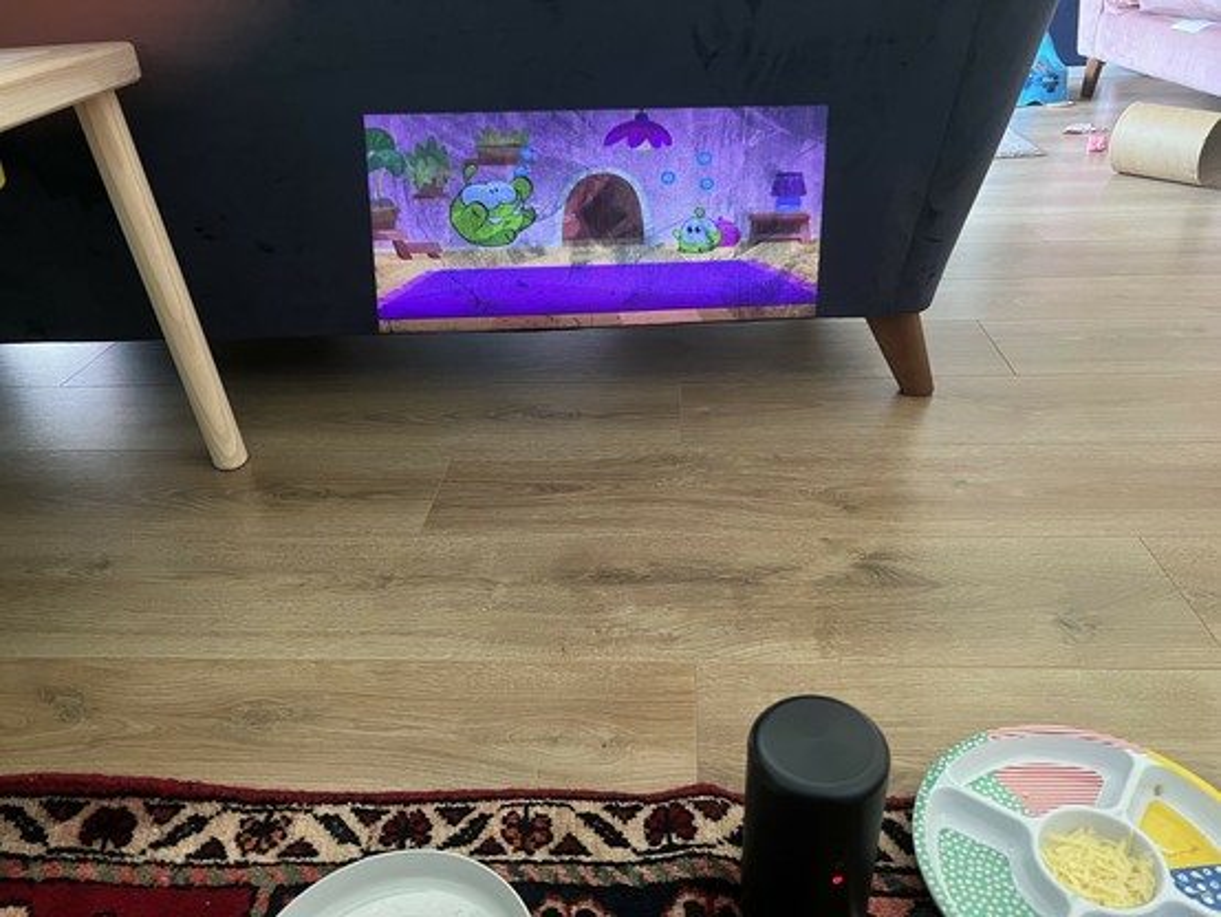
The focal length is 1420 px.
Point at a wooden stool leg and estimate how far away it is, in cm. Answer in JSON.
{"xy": [161, 274], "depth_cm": 161.9}
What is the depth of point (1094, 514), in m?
1.615
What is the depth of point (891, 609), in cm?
147.5
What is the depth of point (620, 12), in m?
1.557
